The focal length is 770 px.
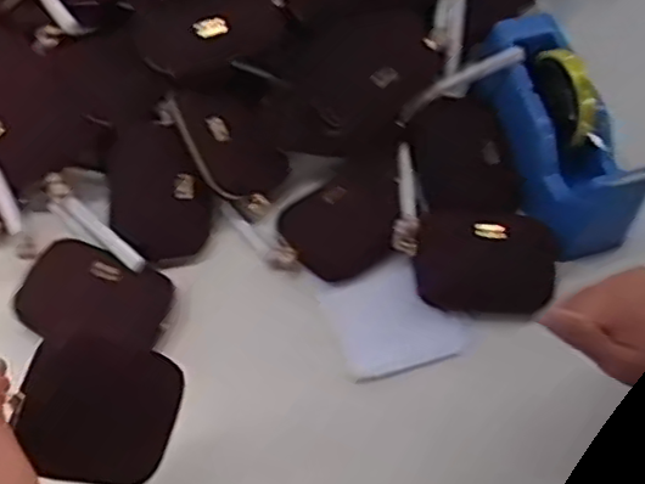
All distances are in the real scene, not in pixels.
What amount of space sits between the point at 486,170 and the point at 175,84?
282 millimetres

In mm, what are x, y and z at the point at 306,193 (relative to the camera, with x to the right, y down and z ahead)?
(-14, -42, 671)

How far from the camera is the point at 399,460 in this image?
583mm

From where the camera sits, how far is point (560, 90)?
2.154 ft

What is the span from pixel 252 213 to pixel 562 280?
0.27 m

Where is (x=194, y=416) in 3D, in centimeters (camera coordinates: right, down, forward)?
(-9.6, 13.0, 56.7)

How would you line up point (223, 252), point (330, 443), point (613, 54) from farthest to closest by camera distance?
point (613, 54) > point (223, 252) > point (330, 443)

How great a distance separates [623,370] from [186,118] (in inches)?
15.03

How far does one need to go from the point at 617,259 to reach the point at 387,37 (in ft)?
0.89

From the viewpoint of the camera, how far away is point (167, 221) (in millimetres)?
640

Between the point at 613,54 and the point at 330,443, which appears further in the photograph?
the point at 613,54

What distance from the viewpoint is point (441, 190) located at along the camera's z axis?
26.98 inches

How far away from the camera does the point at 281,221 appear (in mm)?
633

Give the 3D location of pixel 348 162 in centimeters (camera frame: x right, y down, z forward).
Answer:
(2.3, -7.0, 67.7)

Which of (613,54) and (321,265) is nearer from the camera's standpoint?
(321,265)

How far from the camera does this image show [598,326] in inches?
19.14

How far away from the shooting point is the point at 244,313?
0.61 meters

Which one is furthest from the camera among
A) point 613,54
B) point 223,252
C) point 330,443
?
point 613,54

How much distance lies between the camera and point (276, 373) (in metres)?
0.58

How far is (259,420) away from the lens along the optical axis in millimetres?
573

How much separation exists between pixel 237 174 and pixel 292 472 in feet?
0.81

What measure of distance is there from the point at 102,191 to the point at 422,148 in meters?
0.28
